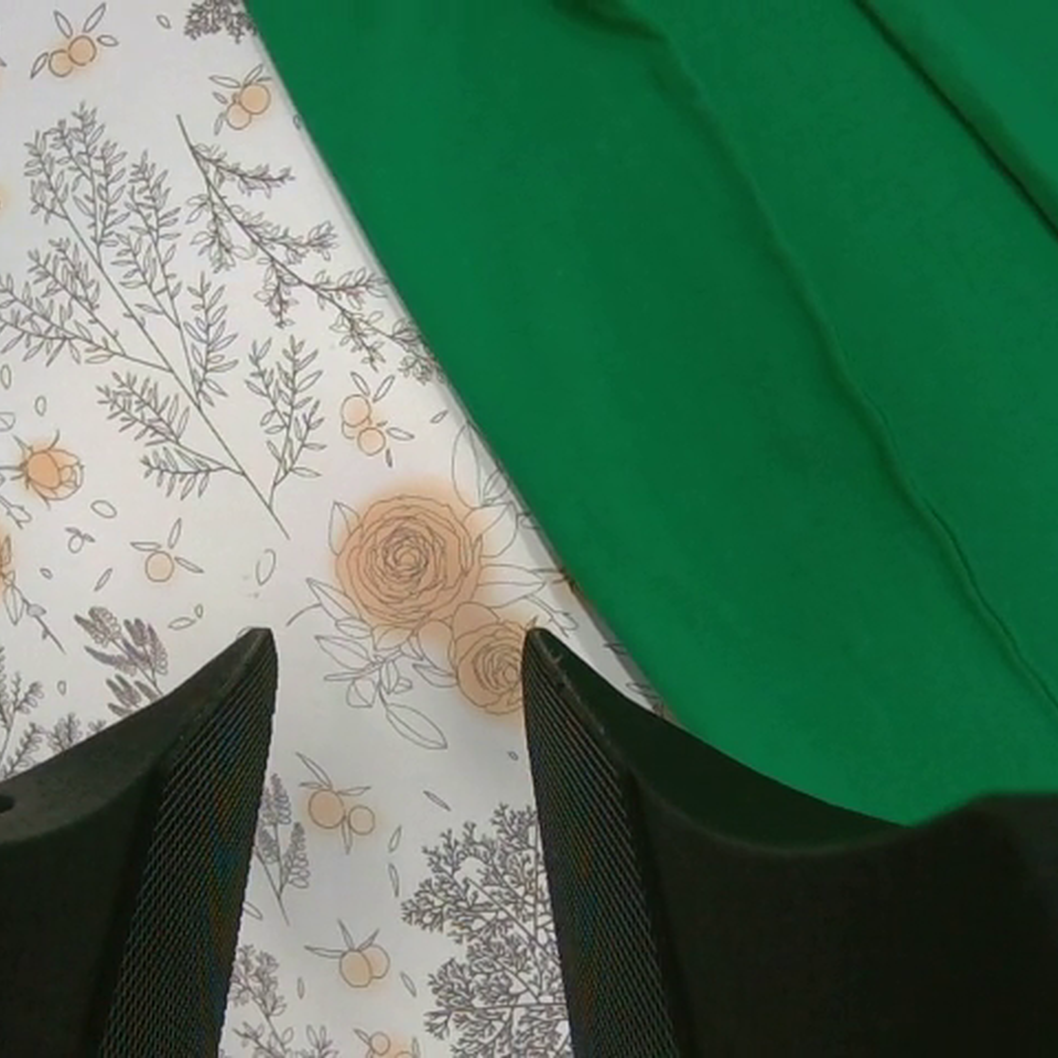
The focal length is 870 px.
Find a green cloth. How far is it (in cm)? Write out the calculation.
Location: (779, 353)
Edge pixels: (523, 491), (1012, 184)
Size in pixels = √((1012 − 523)² + (491 − 184)²) = 577 px
Actual size ≈ 16.2 cm
Depth = focal length × actual size / size in pixels = 870 × 16.2 / 577 = 24.4 cm
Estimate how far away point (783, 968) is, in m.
0.05
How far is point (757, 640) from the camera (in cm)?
23.6
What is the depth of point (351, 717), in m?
0.26
